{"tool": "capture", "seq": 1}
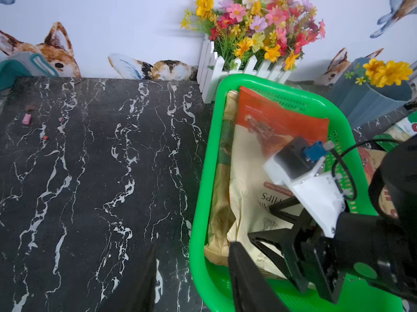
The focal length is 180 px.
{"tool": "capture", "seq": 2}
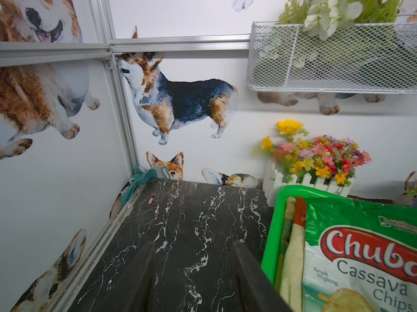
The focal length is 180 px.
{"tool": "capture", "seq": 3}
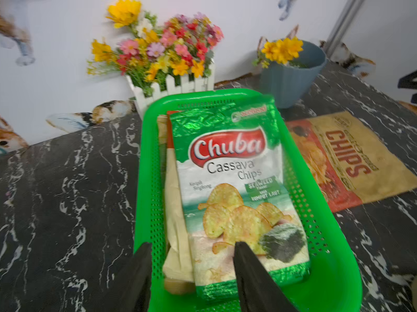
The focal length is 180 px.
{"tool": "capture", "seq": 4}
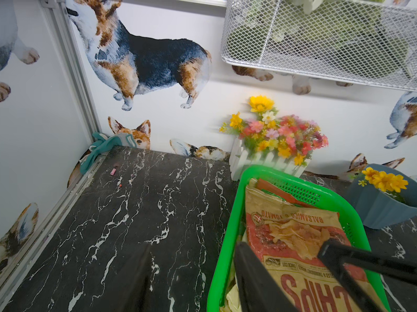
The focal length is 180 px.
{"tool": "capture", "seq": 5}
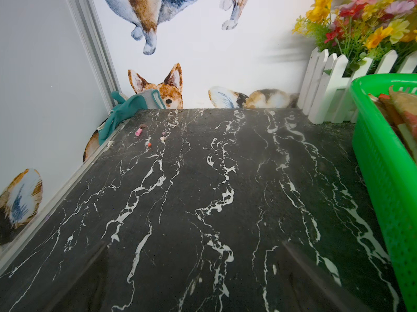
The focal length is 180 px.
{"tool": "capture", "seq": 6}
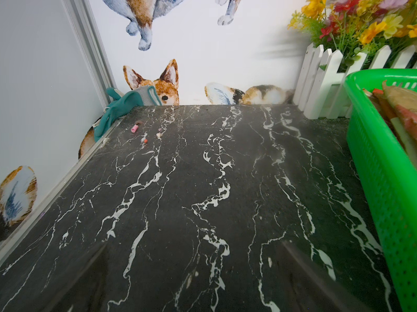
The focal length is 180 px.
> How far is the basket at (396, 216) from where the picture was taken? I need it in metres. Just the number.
0.157
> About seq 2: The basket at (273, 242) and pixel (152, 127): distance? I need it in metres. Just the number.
0.477
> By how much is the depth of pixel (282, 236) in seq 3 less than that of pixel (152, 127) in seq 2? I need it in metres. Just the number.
0.340
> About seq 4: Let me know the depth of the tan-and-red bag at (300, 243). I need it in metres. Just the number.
0.362
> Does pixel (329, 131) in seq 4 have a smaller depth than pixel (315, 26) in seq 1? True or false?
False
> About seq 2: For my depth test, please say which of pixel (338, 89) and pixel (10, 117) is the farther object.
pixel (338, 89)
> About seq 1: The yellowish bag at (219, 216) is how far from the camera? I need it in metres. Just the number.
0.263
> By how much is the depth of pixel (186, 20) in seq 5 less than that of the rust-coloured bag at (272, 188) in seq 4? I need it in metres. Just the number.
0.090
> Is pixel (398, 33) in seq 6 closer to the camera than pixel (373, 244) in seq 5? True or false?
False
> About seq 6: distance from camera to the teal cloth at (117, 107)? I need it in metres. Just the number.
0.425
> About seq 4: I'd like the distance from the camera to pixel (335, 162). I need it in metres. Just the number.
0.638
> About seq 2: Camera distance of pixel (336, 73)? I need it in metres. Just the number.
0.363
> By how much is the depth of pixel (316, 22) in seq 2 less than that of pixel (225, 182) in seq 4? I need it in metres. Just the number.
0.265
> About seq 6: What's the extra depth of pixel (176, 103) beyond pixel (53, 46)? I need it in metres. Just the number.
0.176
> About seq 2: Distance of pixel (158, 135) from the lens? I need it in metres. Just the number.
0.609
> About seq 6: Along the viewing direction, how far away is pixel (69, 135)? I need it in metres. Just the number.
0.355
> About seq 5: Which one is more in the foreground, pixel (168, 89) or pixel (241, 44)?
pixel (241, 44)
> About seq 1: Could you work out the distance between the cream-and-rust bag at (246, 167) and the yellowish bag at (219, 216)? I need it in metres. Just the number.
0.084
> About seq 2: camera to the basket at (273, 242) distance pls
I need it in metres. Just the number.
0.351
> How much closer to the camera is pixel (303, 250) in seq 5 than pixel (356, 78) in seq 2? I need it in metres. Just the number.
0.170
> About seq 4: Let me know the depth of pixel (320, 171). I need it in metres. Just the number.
0.666
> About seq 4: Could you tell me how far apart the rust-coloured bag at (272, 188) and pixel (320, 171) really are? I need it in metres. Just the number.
0.313
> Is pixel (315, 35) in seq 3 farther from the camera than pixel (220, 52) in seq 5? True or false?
True
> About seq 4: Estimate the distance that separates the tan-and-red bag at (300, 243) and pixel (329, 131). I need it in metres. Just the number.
0.360
